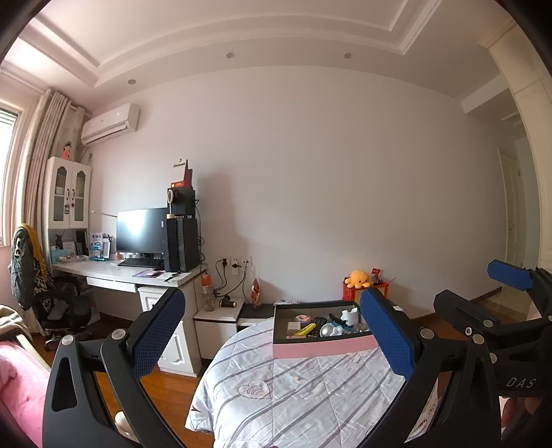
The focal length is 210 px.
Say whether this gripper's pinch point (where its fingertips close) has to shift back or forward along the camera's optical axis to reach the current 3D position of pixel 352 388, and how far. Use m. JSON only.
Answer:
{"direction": "forward", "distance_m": 0.177}

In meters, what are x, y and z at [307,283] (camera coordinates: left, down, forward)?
(-0.292, 0.449, 1.615)

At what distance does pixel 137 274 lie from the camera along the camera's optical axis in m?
1.201

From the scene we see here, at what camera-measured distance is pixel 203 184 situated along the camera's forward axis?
164.5 cm

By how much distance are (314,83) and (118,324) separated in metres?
3.086

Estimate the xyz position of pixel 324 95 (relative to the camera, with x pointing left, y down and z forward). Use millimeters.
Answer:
(-491, -1202, 1632)

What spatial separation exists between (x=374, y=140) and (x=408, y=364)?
1971 mm

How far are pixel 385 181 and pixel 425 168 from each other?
0.546 meters

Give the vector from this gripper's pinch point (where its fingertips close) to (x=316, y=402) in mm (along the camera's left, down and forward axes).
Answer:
(-84, 288, 153)

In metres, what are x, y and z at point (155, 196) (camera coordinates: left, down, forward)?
(1.011, -0.262, 1.662)

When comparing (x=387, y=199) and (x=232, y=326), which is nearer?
(x=232, y=326)

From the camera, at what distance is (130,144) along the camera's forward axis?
5.525 feet

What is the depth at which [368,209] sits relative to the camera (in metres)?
1.613

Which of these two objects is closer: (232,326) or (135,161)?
(232,326)

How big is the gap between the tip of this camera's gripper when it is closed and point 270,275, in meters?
1.530

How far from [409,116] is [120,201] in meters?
2.998

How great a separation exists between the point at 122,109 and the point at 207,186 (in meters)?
1.306

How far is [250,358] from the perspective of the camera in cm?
44.5

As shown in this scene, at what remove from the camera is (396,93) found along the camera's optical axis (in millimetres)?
1607

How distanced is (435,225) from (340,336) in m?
1.836

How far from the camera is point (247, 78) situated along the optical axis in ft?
5.414

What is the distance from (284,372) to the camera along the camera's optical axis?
15.41 inches

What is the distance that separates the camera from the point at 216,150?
1.649 m

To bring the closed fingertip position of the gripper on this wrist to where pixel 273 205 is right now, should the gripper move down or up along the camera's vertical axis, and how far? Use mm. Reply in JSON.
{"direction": "up", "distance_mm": 195}
